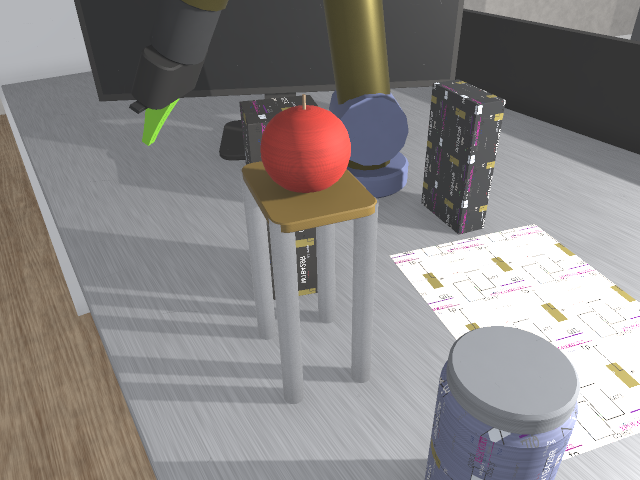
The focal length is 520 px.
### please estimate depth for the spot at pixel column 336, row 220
36.7 cm

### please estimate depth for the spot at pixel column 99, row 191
79.7 cm

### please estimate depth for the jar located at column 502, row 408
27.3 cm

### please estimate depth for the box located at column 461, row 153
62.9 cm

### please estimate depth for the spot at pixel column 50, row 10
126.8 cm

